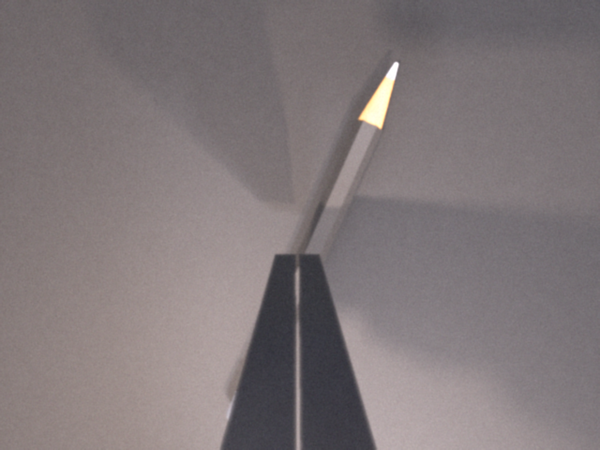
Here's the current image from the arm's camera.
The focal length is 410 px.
<question>Report the depth value at the pencil at (344, 180). I need it in centimetres.</question>
<answer>10.9</answer>
<question>Compute the depth of the surface at (292, 229) in camera coordinates. I need it in centimetres.</question>
<answer>11.8</answer>
<question>How far does the camera sit from the surface at (111, 21)? I need it in centimetres.</question>
<answer>11.8</answer>
<question>Say the depth of the surface at (79, 133). I need it in centimetres.</question>
<answer>12.0</answer>
<question>The surface at (24, 282): more than 30 cm from the lens or not?</question>
<answer>no</answer>
<question>How far does the camera sit from the surface at (553, 59)? I need it in centimetres.</question>
<answer>11.1</answer>
